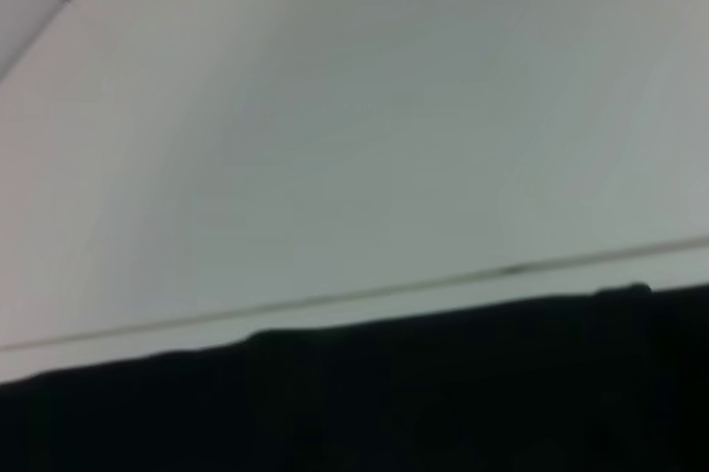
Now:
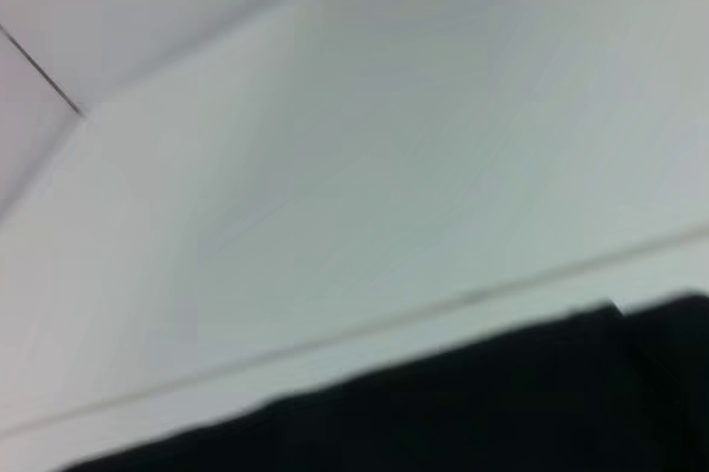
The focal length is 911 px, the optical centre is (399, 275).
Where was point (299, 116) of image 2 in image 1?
[309, 27]
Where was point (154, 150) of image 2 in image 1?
[143, 46]
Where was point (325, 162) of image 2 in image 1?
[338, 85]
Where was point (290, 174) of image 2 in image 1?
[298, 94]
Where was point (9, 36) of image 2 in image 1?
out of view
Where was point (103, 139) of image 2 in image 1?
[86, 26]
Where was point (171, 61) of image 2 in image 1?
out of view
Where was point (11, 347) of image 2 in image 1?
out of view
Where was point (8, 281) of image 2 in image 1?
out of view
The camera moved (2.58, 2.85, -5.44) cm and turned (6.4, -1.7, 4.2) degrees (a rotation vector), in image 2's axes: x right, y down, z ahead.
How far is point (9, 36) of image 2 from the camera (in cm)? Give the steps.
In image 1: out of view, so can't triangulate
Estimated depth ~ 111.0 cm
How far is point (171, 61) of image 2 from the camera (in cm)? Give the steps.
In image 1: out of view, so can't triangulate
Estimated depth ~ 111.4 cm
